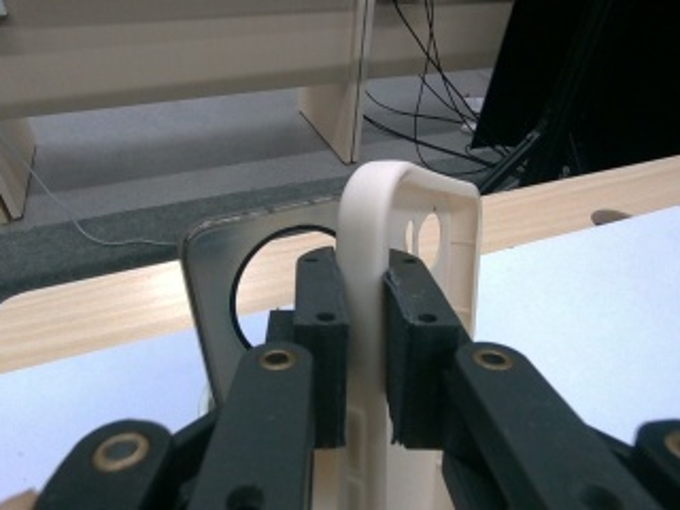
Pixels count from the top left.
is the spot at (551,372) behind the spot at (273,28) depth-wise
No.
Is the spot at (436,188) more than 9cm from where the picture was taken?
Yes.
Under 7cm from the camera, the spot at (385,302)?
No.
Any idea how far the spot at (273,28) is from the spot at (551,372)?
138.3cm.
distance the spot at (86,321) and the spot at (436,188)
28.5cm.
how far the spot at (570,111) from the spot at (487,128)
25.5cm.
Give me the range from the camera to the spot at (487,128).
151.9cm.
